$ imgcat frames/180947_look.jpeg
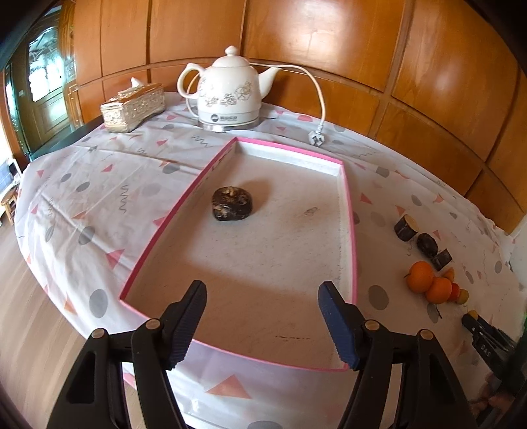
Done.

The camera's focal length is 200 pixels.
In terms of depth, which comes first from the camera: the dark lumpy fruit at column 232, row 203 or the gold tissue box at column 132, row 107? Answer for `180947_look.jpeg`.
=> the dark lumpy fruit
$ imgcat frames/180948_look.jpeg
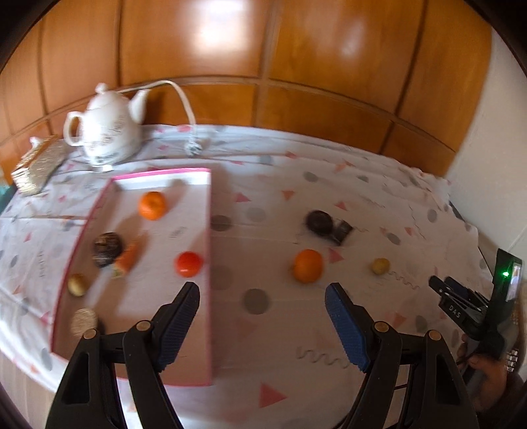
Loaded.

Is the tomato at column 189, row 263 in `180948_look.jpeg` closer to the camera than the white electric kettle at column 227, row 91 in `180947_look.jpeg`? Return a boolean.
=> true
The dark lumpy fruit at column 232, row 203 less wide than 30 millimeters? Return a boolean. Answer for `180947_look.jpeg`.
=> false
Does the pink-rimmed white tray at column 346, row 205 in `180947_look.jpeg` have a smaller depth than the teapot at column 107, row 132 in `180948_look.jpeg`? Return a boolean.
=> true
